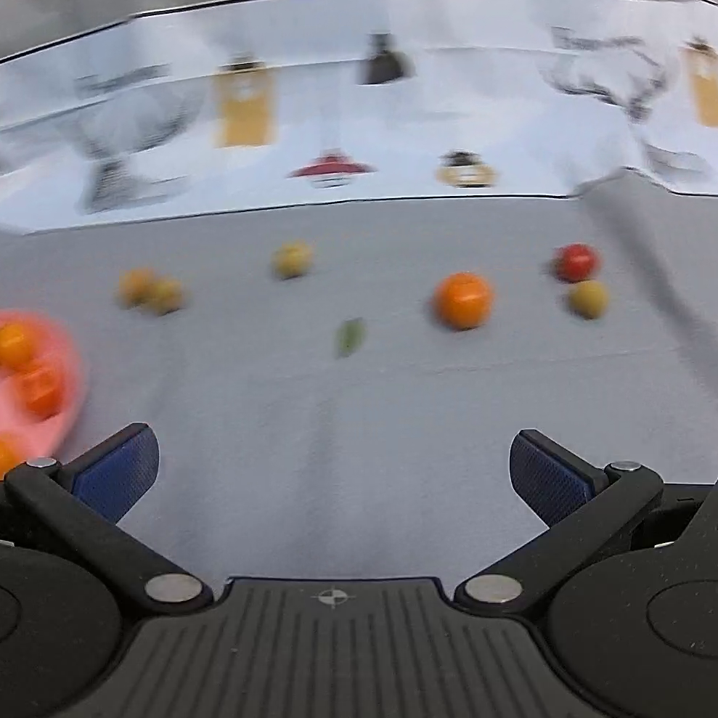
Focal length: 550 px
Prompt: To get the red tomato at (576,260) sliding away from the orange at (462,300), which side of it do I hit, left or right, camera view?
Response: left

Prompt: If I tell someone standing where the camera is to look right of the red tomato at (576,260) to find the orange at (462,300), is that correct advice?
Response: no

